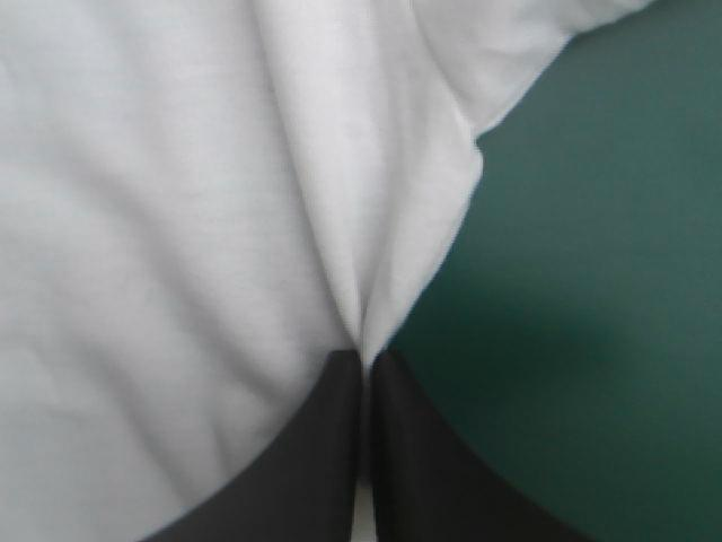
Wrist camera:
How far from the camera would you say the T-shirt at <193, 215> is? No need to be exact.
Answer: approx. 12 centimetres
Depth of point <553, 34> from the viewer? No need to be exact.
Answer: approx. 11 centimetres
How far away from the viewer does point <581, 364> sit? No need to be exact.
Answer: approx. 12 centimetres
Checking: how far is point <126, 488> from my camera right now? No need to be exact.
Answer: approx. 13 centimetres
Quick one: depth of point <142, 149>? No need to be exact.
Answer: approx. 12 centimetres
